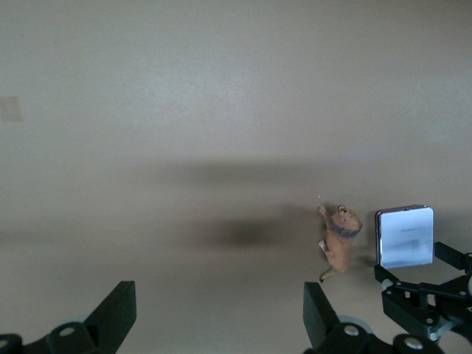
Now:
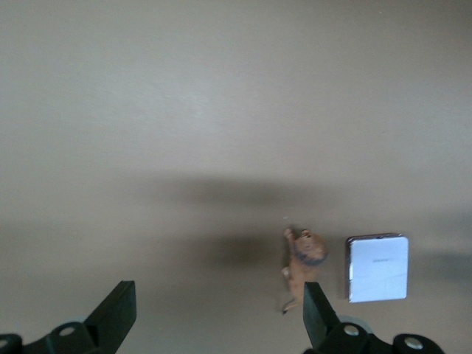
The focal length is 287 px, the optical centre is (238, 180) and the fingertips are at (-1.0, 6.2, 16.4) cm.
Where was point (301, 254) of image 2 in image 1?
[338, 228]
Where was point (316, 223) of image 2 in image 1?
[347, 199]
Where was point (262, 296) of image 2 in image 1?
[302, 267]
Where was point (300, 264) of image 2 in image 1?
[337, 236]
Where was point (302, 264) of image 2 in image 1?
[339, 236]
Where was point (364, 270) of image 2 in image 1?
[393, 239]
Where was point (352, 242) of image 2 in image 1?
[380, 215]
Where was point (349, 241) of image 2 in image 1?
[378, 214]
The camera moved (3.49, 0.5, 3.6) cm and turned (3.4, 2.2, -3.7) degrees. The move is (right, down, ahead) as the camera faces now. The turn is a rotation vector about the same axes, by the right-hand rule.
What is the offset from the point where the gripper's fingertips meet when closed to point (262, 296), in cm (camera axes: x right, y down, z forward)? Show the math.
Same point in image 1: (302, 267)
Lens distortion: small
Without the rotation = (302, 267) rotated by (-3.4, -2.2, 3.7) degrees = (285, 289)
Disparity in x = 285 − 262 = 23 px
Pixels from centre = 285 − 238 = 47 px
Depth = (focal length × move right − pixels from centre × move ahead) / disparity = (287 × 3.49 − 47 × 3.6) / 23 = (1001.63 − 169.2) / 23 = 832.43 / 23 = 36.2 cm
Right of the camera = (x − centre x) × depth / focal length = (262 − 238) × 36.2 / 287 = 3.0 cm
Down from the camera = (y − centre y) × depth / focal length = (296 − 180) × 36.2 / 287 = 14.6 cm
Offset = (right, down, depth) − fingertips = (3.0, 14.6, 36.2) − (-1.0, 6.2, 16.4) = (4.0, 8.4, 19.8) cm
Between the fingers? no
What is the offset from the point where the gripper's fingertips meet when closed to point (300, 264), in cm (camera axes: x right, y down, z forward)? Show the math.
Same point in image 1: (337, 236)
Lens distortion: small
Without the rotation = (337, 236) rotated by (-3.4, -2.2, 3.7) degrees = (322, 259)
Disparity in x = 322 − 300 = 22 px
Pixels from centre = 322 − 238 = 84 px
Depth = (focal length × move right − pixels from centre × move ahead) / disparity = (287 × 3.49 − 84 × 3.6) / 22 = (1001.63 − 302.4) / 22 = 699.23 / 22 = 31.8 cm
Right of the camera = (x − centre x) × depth / focal length = (300 − 238) × 31.8 / 287 = 6.9 cm
Down from the camera = (y − centre y) × depth / focal length = (264 − 180) × 31.8 / 287 = 9.3 cm
Offset = (right, down, depth) − fingertips = (6.9, 9.3, 31.8) − (-1.0, 6.2, 16.4) = (7.9, 3.1, 15.4) cm
Between the fingers? no
